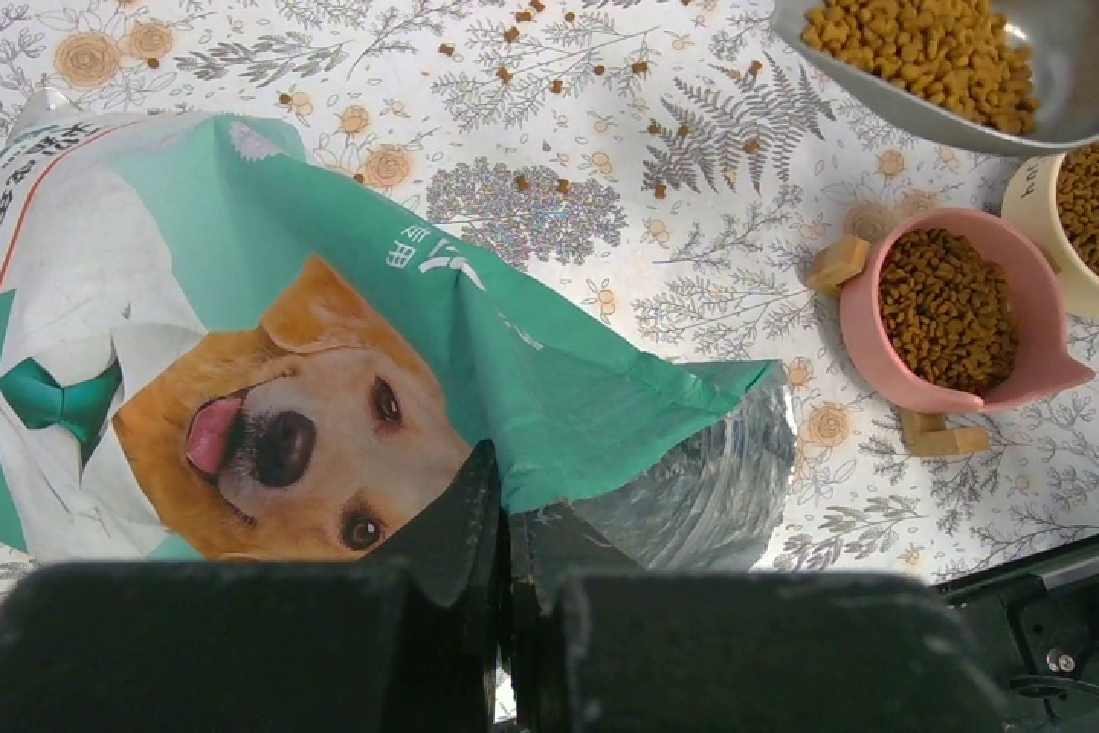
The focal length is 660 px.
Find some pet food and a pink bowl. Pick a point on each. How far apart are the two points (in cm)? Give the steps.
Pet food: pixel (945, 290), depth ≈ 39.6 cm
Pink bowl: pixel (1047, 373), depth ≈ 38.6 cm
Gap in the image plane ≈ 7.4 cm
Depth gap = 39.6 − 38.6 = 1.0 cm
Total distance = √(gap in the image plane² + depth gap²) = √(7.4² + 1.0²) = 7.5 cm
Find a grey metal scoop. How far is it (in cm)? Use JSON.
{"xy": [1093, 37], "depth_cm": 25.5}
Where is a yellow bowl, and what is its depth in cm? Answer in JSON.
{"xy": [1093, 298], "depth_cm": 41.5}
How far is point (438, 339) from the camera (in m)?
0.156
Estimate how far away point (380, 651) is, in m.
0.033
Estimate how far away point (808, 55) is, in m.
0.261
